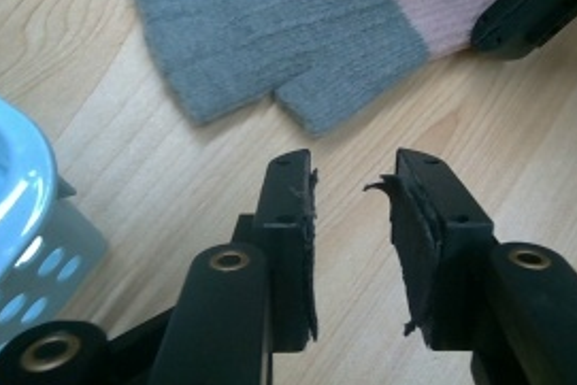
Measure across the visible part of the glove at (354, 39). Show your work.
True span ≈ 13.8 cm
Opposite edges: (147, 39), (467, 39)
Span in pixels = 467 − 147 = 320 px
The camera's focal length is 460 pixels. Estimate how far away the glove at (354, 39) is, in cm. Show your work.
Distance = focal length × true span ÷ span in pixels = 460 × 13.8 ÷ 320 = 19.8 cm
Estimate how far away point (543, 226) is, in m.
0.197
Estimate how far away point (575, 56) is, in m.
0.228
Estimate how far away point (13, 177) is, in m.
0.087
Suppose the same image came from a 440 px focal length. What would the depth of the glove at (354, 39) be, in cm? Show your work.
Distance = focal length × true span ÷ span in pixels = 440 × 13.8 ÷ 320 = 19.0 cm
